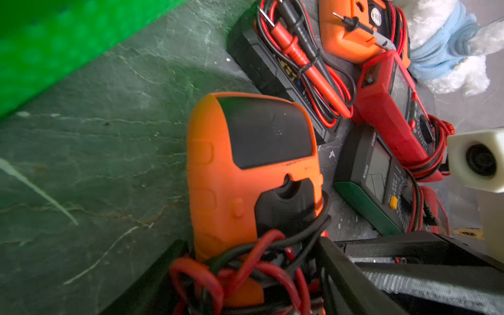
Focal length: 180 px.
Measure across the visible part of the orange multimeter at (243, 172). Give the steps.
Physical size ≈ 6.4 cm
Edges: (187, 179), (318, 165)
Size in the image = sqrt((318 - 187)^2 + (179 - 165)^2) = 132 px
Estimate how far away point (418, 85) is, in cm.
41.5
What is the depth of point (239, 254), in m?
0.07
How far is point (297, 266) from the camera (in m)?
0.07
